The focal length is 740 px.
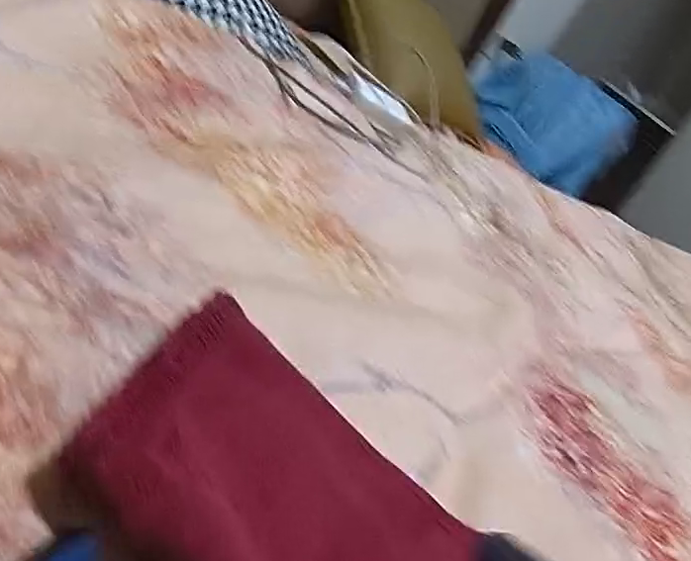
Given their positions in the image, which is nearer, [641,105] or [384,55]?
[384,55]

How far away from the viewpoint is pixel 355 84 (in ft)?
1.997

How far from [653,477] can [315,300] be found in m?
0.225

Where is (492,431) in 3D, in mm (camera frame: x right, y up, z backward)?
(63, -63, -305)

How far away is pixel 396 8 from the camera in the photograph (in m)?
1.396

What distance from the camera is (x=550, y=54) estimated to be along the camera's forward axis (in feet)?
8.397

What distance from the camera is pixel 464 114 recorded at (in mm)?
1502

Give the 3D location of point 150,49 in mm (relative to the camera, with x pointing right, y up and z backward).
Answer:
(-109, 135, -401)

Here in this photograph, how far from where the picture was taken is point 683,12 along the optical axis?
288.8cm

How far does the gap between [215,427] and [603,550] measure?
194 mm

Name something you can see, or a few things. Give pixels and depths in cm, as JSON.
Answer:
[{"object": "outstretched sleeve", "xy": [268, 472], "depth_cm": 14.8}]

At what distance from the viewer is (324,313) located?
276 millimetres

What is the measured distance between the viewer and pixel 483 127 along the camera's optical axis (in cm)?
240.7

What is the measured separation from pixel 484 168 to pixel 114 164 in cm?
55.3

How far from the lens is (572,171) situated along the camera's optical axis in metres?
2.354

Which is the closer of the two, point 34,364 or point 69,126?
point 34,364

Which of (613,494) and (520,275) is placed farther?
(520,275)

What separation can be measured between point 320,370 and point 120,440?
11.2 centimetres
